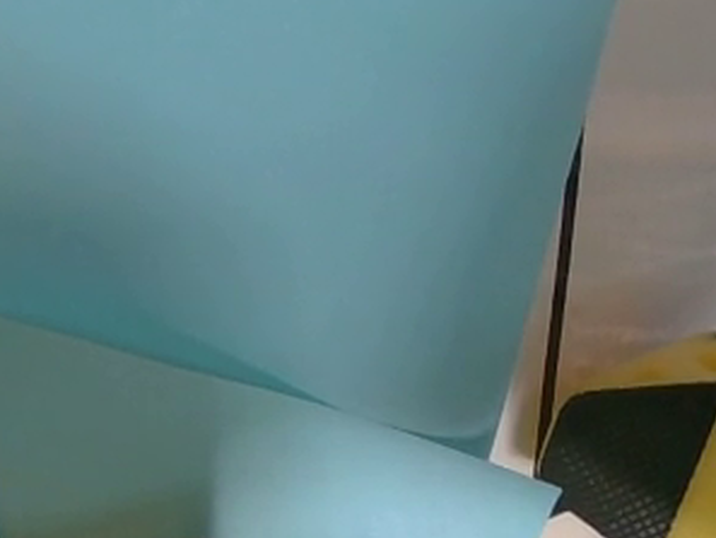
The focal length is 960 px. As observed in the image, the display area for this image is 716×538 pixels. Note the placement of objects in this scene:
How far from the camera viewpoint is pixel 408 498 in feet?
0.399

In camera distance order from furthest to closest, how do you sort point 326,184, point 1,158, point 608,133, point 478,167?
point 608,133 > point 478,167 > point 326,184 > point 1,158

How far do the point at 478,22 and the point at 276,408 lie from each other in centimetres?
5.5

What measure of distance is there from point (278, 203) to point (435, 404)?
41 millimetres

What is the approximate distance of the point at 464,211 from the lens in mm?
126

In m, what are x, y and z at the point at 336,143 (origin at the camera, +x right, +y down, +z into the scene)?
(-0.003, -0.014, 0.105)

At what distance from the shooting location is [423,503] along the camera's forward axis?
124 millimetres

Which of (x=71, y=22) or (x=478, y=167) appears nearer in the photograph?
(x=71, y=22)

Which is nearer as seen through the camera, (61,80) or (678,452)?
(61,80)

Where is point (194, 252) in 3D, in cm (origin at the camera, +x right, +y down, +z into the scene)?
(-1.6, -0.2, 9.1)

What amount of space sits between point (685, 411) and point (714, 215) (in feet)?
0.212

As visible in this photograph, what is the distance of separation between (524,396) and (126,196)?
0.264ft

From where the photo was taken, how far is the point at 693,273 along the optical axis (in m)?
0.189

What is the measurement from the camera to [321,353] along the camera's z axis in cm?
10.8

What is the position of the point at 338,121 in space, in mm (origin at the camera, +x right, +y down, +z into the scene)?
(-2, -16, 104)

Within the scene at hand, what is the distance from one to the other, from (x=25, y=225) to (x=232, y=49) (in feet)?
0.091

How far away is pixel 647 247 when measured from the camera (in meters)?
0.171

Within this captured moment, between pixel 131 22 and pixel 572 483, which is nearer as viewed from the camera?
pixel 131 22

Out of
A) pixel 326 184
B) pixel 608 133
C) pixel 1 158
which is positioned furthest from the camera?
pixel 608 133

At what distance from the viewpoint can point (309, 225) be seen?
0.103 metres

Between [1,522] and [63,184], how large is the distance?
0.096 ft

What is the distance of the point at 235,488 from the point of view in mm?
99

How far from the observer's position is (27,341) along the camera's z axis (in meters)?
0.077
